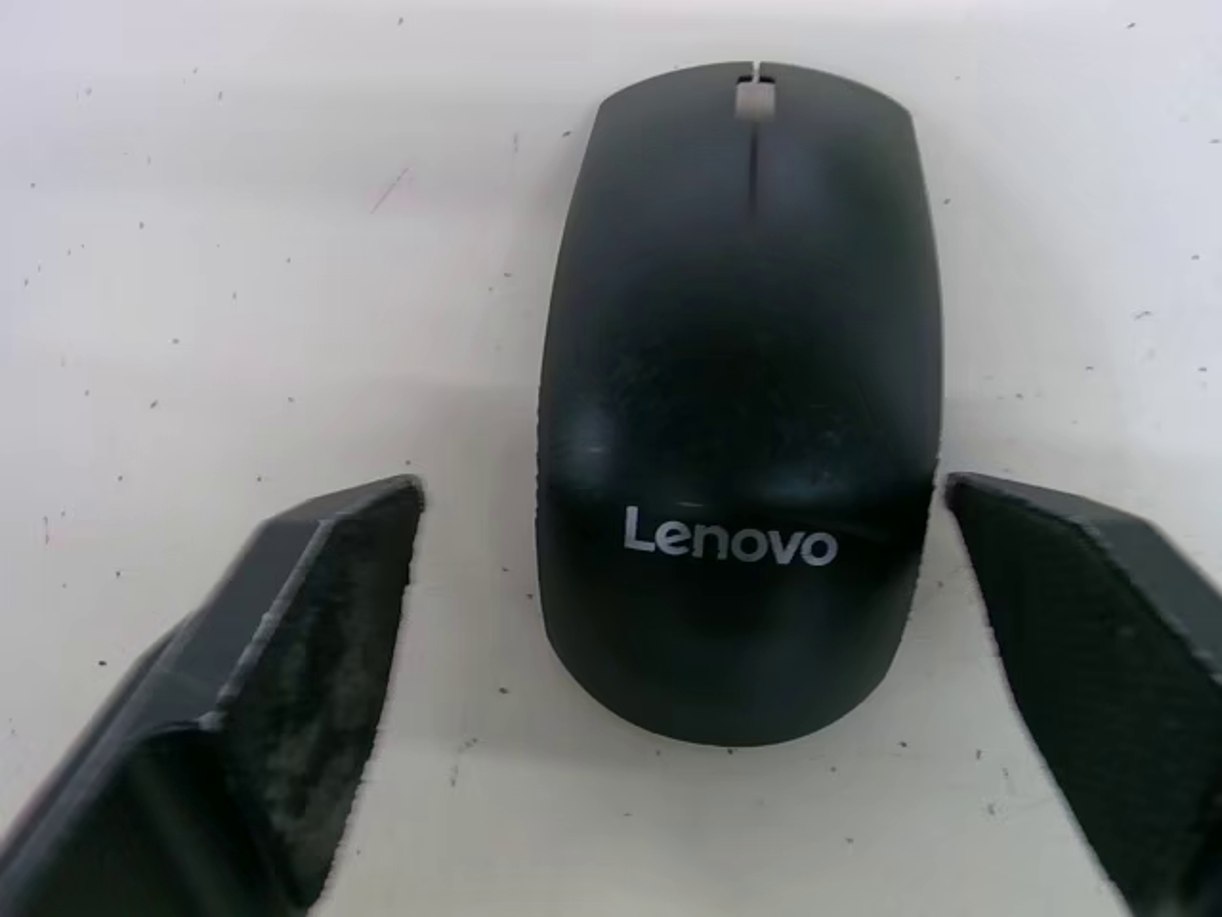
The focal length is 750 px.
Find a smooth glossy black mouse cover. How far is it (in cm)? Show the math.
Pixel: (739, 396)
Endpoints: (541, 400), (940, 407)
Size in pixels = sqrt((940 - 541)**2 + (407 - 400)**2) = 399 px
True size ~ 5.3 cm
Depth = focal length * true size / size in pixels = 750 * 5.3 / 399 = 10.0 cm
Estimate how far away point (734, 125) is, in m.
0.111
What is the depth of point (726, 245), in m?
0.100
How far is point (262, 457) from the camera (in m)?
0.125
